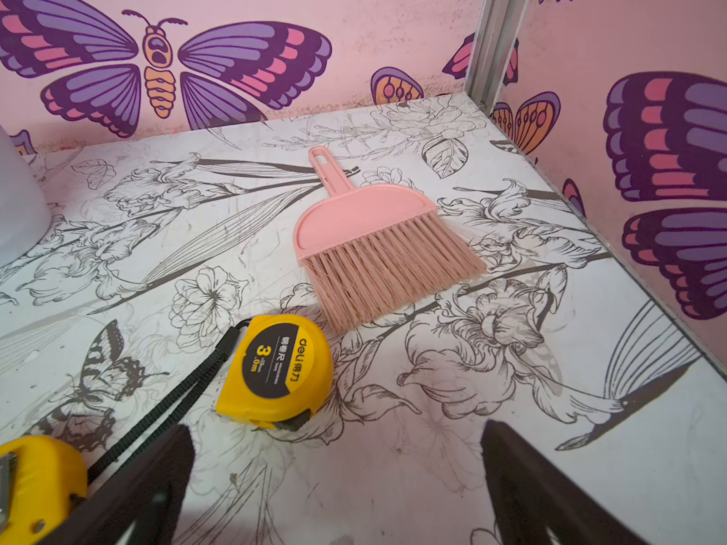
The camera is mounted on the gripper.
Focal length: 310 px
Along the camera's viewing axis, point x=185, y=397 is 6.8 inches out.
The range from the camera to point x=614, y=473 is 6.2 inches.
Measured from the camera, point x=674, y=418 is 6.8 inches away.
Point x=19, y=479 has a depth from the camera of 5.1 inches.
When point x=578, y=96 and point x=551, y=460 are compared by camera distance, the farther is point x=578, y=96.
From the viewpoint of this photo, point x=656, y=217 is 9.8 inches away.
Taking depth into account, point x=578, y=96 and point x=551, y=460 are 11.3 inches apart.
